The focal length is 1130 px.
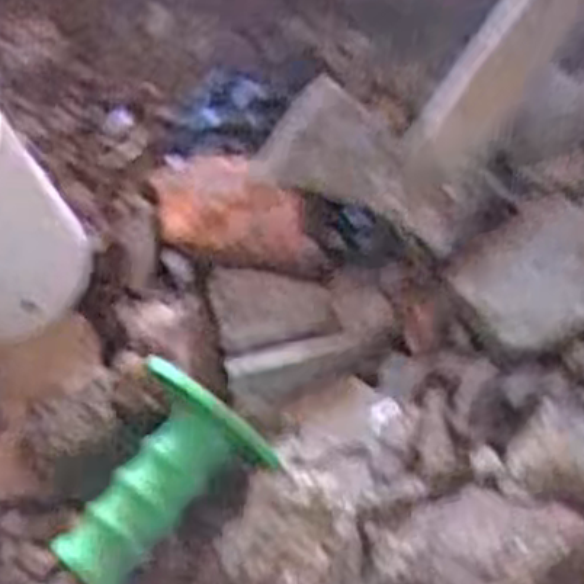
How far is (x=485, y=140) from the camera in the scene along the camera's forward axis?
587 millimetres

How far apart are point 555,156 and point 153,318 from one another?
0.748 feet

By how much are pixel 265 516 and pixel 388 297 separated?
0.15 meters

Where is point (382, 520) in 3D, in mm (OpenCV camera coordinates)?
(41, 103, 500)

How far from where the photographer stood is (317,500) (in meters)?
0.46

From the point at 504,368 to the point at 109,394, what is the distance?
18.7 cm

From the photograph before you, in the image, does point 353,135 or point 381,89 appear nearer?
point 353,135

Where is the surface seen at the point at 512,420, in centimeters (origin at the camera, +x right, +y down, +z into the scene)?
(10.4, 6.0, 52.6)

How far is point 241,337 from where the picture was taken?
1.835ft

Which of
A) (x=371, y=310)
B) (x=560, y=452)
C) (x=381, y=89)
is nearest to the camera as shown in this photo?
(x=560, y=452)

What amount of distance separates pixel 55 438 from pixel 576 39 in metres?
0.34

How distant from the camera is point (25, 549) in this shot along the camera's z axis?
0.51 m

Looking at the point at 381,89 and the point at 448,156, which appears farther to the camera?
the point at 381,89

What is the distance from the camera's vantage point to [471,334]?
54.2 cm

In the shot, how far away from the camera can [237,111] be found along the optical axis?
0.63m

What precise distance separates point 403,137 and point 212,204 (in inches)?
4.06

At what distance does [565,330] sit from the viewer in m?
0.54

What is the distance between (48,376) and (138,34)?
243mm

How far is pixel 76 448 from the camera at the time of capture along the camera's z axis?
1.723 feet

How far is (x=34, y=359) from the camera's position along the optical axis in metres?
0.55

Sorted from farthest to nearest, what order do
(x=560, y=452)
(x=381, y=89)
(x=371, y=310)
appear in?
(x=381, y=89)
(x=371, y=310)
(x=560, y=452)

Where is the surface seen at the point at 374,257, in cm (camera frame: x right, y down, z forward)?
(4.1, -1.7, 57.0)

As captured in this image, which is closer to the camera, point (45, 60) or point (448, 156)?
point (448, 156)
